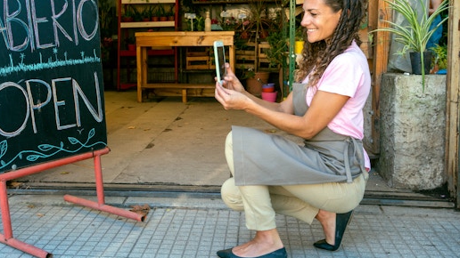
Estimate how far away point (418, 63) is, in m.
3.35
